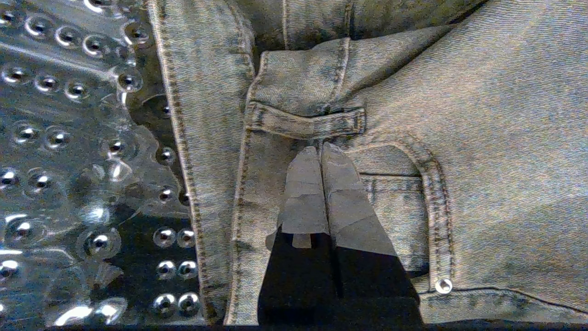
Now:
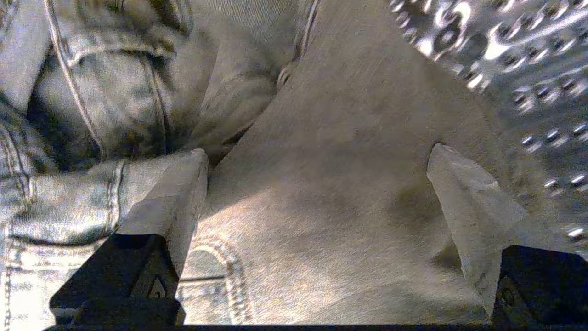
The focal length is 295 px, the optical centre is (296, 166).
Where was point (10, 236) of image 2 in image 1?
[252, 100]
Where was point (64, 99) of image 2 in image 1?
out of view
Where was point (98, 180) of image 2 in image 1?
[327, 54]
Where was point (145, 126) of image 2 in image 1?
[336, 24]
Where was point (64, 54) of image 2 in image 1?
out of view
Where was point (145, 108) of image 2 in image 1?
[339, 5]
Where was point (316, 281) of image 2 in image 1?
[531, 179]
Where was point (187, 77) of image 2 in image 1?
out of view
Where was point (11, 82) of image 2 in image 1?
out of view
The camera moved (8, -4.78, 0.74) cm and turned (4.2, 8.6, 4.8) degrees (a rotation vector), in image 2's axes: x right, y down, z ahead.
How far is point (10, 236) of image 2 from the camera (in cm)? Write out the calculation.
Same point in image 1: (252, 100)
Lens distortion: too large to triangulate
Estimated depth ≈ 12.3 cm
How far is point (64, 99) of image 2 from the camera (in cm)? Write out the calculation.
Same point in image 1: out of view, so can't triangulate
Estimated depth ≈ 16.0 cm
